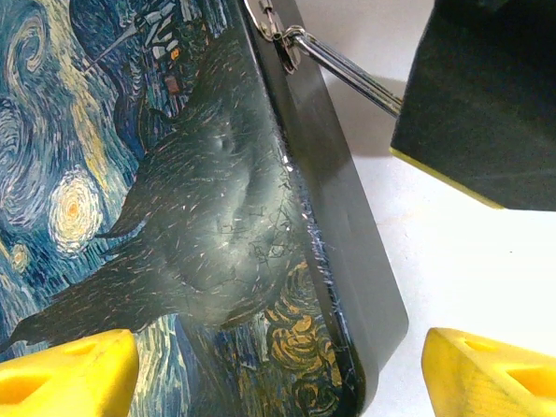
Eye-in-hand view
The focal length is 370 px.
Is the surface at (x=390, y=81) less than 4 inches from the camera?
No.
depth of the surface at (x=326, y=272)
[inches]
4.1 inches.
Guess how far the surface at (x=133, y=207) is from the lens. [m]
0.144 metres.
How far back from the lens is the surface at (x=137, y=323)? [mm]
138 millimetres.
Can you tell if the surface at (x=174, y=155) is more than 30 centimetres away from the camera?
No.
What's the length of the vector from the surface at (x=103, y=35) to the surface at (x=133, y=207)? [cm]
8.1 centimetres.
